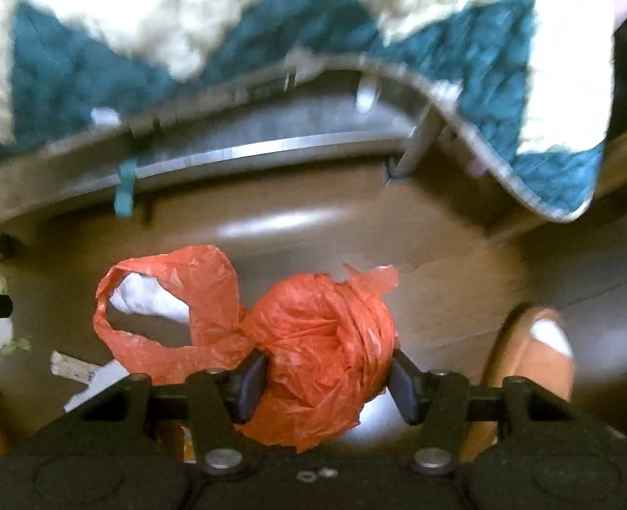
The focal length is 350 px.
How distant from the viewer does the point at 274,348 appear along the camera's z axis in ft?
0.412

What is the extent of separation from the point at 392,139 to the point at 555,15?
225 mm

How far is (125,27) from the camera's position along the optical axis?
145 millimetres

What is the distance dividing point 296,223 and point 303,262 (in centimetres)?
4.9

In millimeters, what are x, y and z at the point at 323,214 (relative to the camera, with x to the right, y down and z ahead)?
(12, -50, 434)

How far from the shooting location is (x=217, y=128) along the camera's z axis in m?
0.331

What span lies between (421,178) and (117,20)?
40.7 cm

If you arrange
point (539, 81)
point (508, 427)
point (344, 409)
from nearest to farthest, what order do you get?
point (508, 427) → point (344, 409) → point (539, 81)

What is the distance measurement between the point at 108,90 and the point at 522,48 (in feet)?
0.906

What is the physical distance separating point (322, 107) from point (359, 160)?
0.416ft

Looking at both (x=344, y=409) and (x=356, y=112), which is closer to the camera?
(x=344, y=409)

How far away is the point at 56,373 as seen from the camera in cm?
35.7

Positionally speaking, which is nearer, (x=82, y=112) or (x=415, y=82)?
(x=82, y=112)

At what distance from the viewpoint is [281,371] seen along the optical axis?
120 mm

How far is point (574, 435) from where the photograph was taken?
0.165ft

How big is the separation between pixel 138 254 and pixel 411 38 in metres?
0.381

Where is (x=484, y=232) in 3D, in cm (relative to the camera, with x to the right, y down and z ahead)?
(23.2, -3.3, 44.2)

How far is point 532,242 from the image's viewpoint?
44.3cm

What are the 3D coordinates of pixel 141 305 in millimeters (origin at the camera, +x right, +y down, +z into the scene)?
(-194, 55, 364)

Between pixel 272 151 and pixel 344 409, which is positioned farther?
pixel 272 151

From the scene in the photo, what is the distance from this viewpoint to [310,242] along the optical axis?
0.423m

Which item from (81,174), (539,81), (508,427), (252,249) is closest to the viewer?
(508,427)

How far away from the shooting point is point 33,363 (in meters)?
0.357
